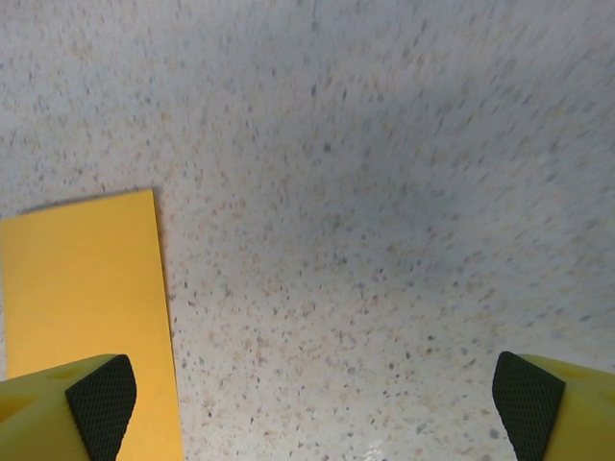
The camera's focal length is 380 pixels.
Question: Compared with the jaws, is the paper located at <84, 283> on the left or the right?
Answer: Left

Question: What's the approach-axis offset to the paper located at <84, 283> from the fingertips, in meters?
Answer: 0.107 m

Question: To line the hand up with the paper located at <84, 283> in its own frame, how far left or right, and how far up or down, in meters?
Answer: Left by 0.128 m, down by 0.046 m

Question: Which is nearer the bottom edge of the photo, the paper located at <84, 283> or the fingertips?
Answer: The fingertips

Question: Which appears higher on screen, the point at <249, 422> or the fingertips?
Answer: The fingertips

